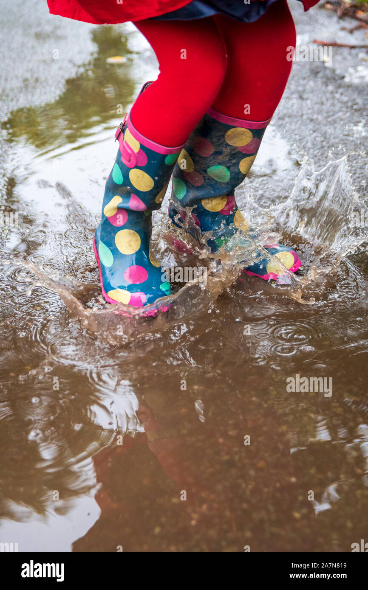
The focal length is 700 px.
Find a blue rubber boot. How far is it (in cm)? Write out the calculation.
Pixel: (132, 219)
Edges: (125, 304), (145, 84)
Size in the image = √((145 - 125)² + (304 - 84)²) = 221 px
Physical size ≈ 25.0 cm
Distance = focal length · physical size / size in the image = 700 · 25.0 / 221 = 79.2 cm
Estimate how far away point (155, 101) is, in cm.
71.3
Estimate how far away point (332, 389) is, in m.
0.71
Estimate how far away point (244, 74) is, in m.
0.73
